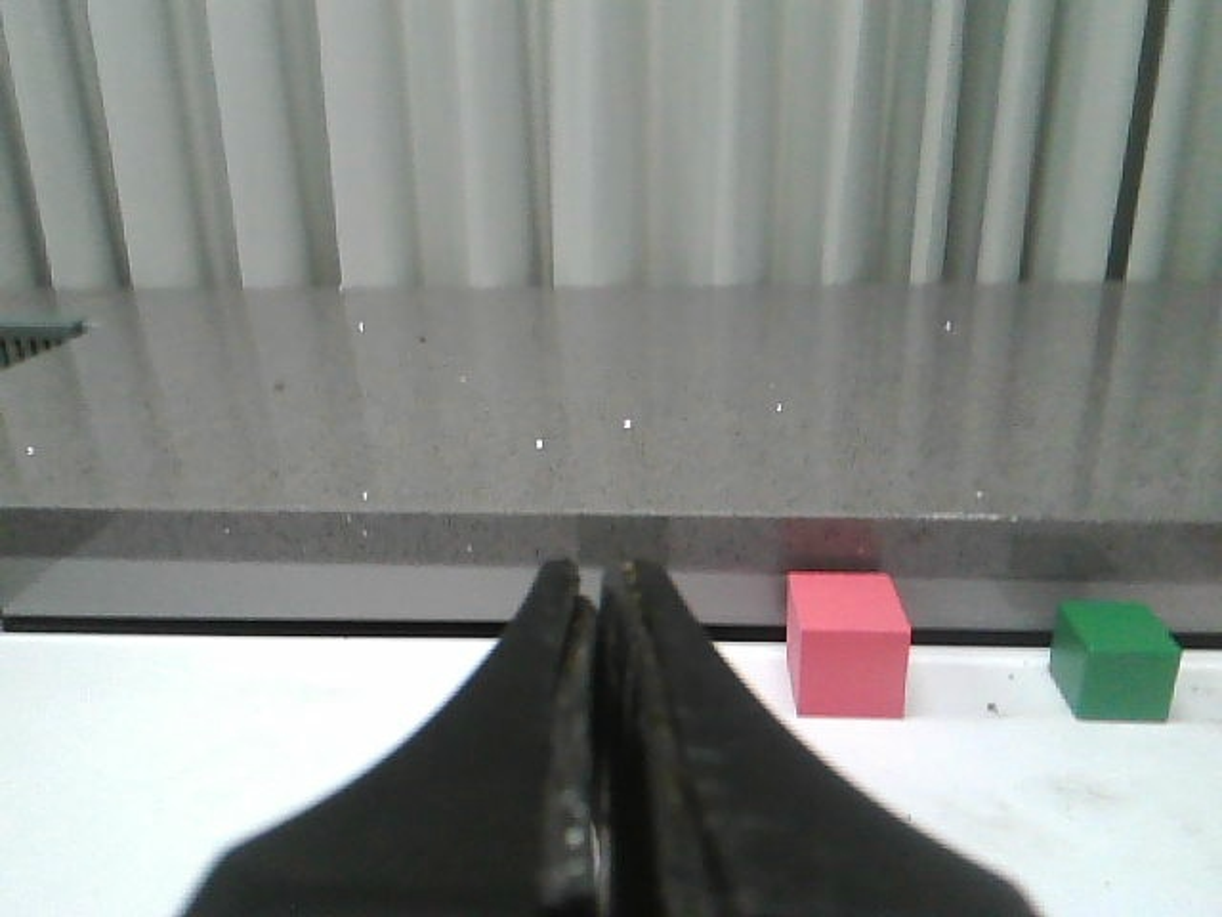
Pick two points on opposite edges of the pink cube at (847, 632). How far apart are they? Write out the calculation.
Physical size ~ 8.0 cm
Edge pixels: (846, 716), (849, 574)
Apparent size = sqrt((849 - 846)**2 + (716 - 574)**2) = 142 px
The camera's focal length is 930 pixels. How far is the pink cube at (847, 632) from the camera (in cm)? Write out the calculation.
Distance from the camera = focal length * physical size / apparent size = 930 * 8.0 / 142 = 52.4 cm
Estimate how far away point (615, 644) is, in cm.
11.4
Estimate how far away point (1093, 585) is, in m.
0.57
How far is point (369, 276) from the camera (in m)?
1.22
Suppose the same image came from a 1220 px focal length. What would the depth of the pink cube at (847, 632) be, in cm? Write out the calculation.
Distance from the camera = focal length * physical size / apparent size = 1220 * 8.0 / 142 = 68.7 cm
